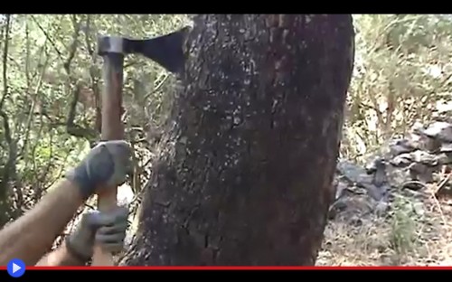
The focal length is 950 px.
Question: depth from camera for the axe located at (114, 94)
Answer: Roughly 2.011 meters from the viewpoint.

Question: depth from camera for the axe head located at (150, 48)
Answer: Roughly 1.993 meters from the viewpoint.

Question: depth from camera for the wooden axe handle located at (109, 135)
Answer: Roughly 1.994 meters from the viewpoint.

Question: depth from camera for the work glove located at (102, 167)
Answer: Roughly 1.990 meters from the viewpoint.

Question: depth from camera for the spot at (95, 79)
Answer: Roughly 2.057 meters from the viewpoint.

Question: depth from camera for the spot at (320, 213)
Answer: Roughly 2.006 meters from the viewpoint.

